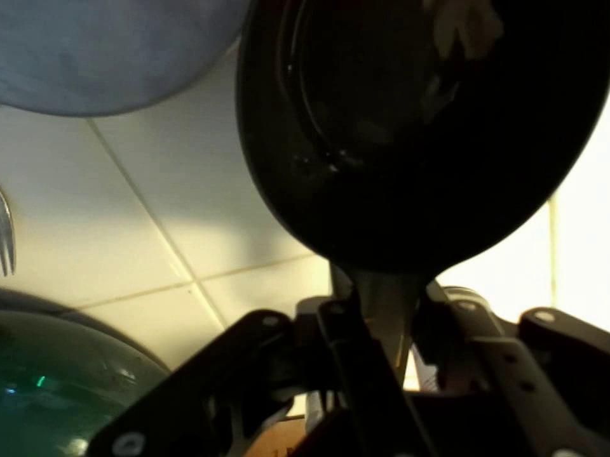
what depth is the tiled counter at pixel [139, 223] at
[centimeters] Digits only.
22.1

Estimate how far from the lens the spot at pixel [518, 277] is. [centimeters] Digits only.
23.6

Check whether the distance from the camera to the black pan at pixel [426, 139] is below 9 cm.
nope

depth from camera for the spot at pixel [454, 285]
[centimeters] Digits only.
22.8

